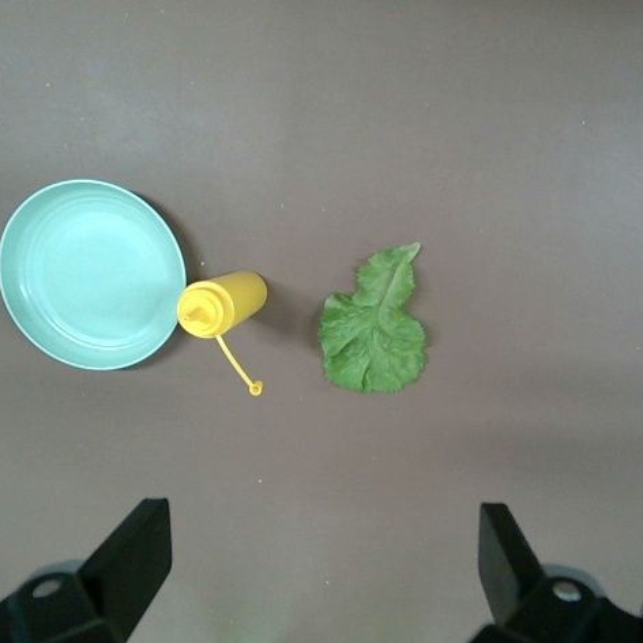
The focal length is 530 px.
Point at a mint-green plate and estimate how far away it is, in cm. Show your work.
Position in the image: (90, 259)
Opposite edges: (68, 363), (112, 184)
Apparent size = √((112 - 68)² + (363 - 184)²) = 184 px
Actual size ≈ 19.7 cm
Depth = focal length · actual size / apparent size = 530 · 19.7 / 184 = 56.7 cm
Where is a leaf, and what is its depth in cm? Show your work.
Position in the image: (371, 341)
Opposite edges: (368, 261), (375, 390)
Apparent size = √((375 - 368)² + (390 - 261)²) = 129 px
Actual size ≈ 14.1 cm
Depth = focal length · actual size / apparent size = 530 · 14.1 / 129 = 57.9 cm
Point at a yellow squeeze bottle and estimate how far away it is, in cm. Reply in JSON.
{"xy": [214, 305], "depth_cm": 41.9}
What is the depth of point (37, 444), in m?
0.609
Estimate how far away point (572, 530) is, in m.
0.609
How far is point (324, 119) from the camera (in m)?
0.532
